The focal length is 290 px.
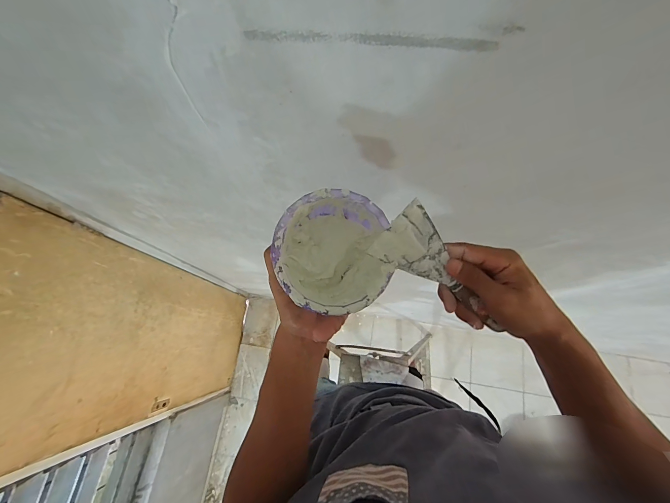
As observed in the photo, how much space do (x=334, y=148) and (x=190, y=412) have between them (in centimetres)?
192.8

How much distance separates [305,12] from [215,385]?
2.255 meters

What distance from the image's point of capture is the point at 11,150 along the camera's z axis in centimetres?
58.4

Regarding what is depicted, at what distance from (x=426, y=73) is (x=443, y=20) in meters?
0.049

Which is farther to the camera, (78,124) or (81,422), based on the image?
(81,422)

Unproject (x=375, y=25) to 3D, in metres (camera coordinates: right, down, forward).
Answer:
(0.032, -0.182, 0.236)

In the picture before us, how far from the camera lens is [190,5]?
24.5cm

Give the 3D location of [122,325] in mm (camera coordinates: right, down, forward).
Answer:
(-835, 290, 1153)

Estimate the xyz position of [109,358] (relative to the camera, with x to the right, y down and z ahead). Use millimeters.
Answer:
(-849, 402, 1106)

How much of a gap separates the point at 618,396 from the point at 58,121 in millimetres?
803

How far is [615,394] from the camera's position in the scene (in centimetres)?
28.8

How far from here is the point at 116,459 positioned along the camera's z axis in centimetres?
129.8

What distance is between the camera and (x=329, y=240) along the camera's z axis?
1.162ft

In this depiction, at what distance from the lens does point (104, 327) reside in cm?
107.5

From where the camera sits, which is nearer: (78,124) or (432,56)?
(432,56)

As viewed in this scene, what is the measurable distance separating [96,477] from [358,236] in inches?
62.79

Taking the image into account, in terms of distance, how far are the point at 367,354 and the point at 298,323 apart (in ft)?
2.717

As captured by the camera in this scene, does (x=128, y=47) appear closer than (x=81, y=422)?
Yes

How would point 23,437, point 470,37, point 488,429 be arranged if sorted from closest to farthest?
1. point 470,37
2. point 488,429
3. point 23,437

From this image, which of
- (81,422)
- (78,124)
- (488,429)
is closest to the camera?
(488,429)

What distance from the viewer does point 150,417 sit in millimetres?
1410

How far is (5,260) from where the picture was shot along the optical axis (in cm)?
72.7

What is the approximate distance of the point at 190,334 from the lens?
1.674 metres
